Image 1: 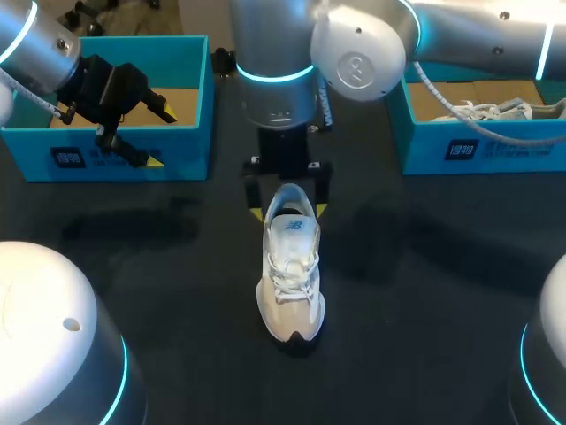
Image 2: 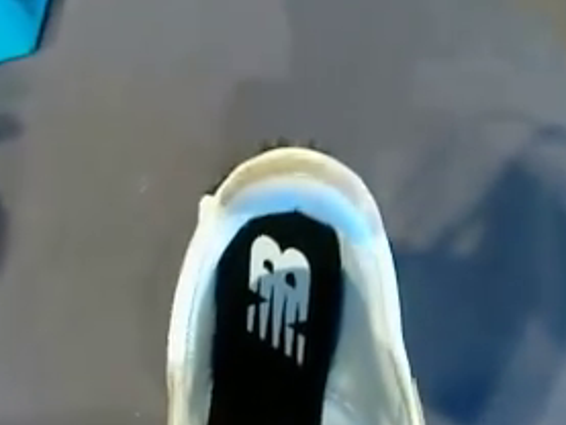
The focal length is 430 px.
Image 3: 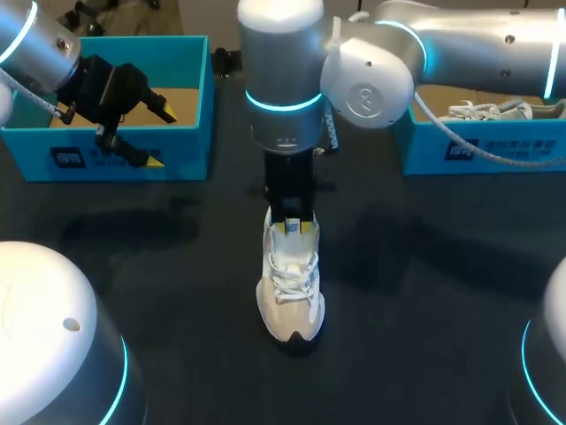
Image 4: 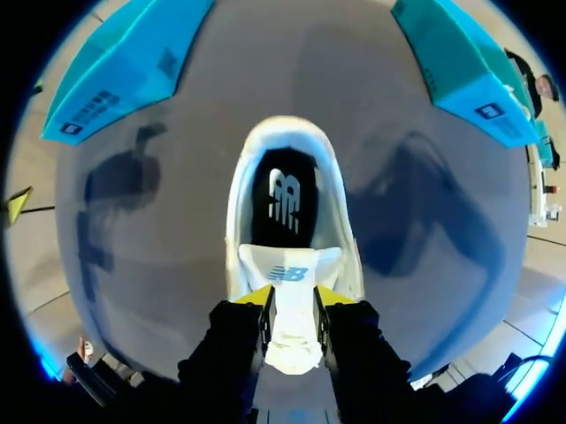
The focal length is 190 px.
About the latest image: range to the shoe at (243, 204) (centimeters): 13.8
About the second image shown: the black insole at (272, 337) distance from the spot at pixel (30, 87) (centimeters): 23.0
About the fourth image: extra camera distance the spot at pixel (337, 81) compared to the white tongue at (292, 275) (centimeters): 8.6
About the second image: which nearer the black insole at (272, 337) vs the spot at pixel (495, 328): black insole at (272, 337)
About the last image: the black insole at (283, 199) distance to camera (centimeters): 17.1
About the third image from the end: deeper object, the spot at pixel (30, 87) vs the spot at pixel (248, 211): spot at pixel (30, 87)
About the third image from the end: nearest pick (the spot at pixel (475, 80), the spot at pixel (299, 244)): spot at pixel (299, 244)
